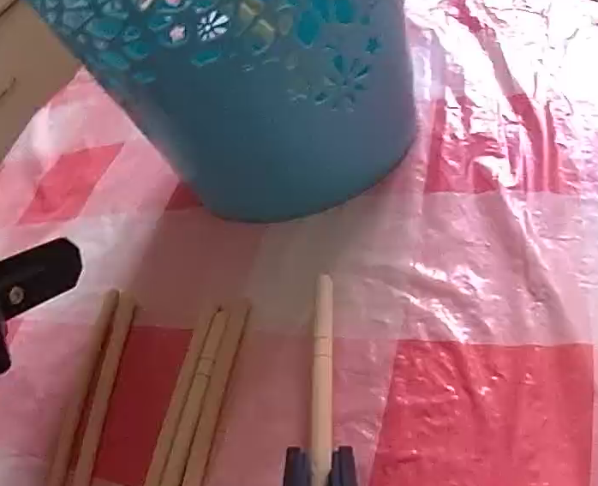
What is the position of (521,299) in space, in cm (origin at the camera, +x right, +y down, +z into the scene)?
(6.2, 1.4, 13.7)

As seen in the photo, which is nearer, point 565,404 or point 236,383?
point 565,404

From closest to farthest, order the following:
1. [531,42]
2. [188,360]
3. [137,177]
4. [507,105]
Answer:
[188,360] < [507,105] < [531,42] < [137,177]

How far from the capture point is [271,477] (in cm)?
12.8

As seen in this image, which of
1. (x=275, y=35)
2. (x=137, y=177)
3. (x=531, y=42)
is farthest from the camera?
(x=137, y=177)

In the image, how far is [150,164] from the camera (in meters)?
0.250

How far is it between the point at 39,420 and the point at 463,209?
6.57 inches

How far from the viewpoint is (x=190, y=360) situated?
16.2cm

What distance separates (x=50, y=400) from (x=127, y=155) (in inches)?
5.39

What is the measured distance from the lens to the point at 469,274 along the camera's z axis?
14.9cm

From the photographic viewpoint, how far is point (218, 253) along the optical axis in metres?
0.192

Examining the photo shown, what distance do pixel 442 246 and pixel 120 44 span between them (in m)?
0.112

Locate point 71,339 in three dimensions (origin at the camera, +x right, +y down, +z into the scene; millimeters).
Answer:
(-89, 35, 191)

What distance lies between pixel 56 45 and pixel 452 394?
1.522m

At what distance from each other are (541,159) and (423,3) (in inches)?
5.63

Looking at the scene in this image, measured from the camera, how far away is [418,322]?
14.5 centimetres

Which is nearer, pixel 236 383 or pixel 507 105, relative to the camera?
pixel 236 383

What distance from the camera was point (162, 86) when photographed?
0.145m

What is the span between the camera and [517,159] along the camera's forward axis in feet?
0.564

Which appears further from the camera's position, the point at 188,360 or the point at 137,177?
the point at 137,177

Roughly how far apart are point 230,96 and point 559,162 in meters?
0.110

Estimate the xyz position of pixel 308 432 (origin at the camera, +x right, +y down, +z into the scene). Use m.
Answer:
(0.002, 0.050, 0.134)

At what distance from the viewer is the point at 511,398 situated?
0.120 metres
